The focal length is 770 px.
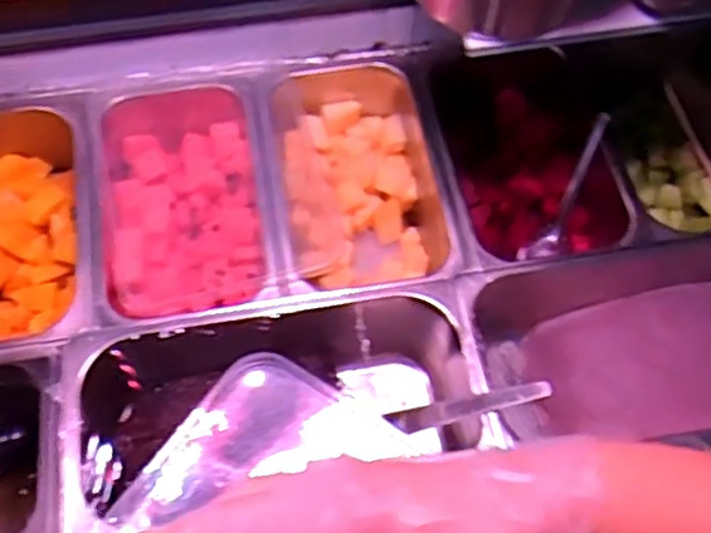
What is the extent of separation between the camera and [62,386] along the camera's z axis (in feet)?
1.944

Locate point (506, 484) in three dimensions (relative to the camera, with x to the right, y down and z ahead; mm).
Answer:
(52, 76, 270)

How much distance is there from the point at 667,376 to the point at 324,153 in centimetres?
37.3

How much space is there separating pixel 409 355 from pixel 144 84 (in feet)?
1.182

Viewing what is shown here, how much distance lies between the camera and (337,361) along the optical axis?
0.699 m

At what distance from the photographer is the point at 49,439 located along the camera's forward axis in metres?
0.578

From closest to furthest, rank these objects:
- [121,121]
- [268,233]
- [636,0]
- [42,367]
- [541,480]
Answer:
[541,480], [636,0], [42,367], [268,233], [121,121]

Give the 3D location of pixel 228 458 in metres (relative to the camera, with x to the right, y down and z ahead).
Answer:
(-0.094, 0.141, 0.566)

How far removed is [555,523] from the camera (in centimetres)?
25.8

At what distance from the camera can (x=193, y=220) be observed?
0.726m

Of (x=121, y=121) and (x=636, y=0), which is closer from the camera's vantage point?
(x=636, y=0)

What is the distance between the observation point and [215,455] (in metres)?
0.564

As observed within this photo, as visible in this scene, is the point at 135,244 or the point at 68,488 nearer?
the point at 68,488

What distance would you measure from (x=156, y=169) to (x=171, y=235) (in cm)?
8.2

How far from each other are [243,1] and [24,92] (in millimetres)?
230

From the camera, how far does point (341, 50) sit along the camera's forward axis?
30.01 inches

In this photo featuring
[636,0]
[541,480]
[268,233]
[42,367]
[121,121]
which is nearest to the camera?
[541,480]

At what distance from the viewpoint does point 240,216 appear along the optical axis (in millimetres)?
730

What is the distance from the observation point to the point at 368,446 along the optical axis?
1.881ft

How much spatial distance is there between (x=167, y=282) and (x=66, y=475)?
18.6cm

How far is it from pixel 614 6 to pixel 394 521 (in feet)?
1.428

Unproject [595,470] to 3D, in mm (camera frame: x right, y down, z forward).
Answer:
(83, 71, 271)

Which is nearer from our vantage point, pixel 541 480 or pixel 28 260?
pixel 541 480
